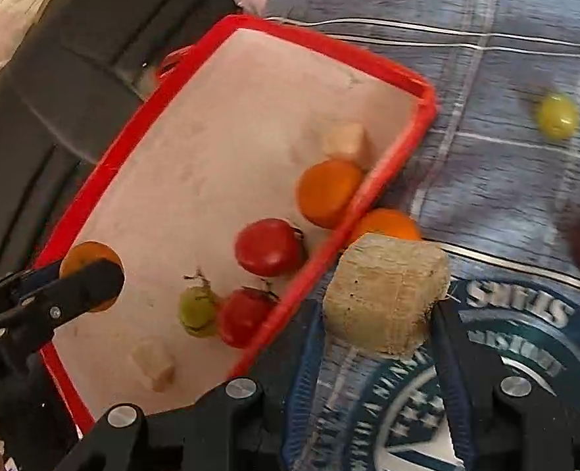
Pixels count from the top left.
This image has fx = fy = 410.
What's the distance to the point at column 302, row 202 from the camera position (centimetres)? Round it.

21 cm

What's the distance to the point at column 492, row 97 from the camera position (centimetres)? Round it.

20 cm

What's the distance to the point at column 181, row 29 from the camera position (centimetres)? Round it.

86 cm

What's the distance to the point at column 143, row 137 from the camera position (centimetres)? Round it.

31 cm

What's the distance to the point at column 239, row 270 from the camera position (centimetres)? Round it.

24 cm

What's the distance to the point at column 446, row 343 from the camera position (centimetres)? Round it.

9 cm

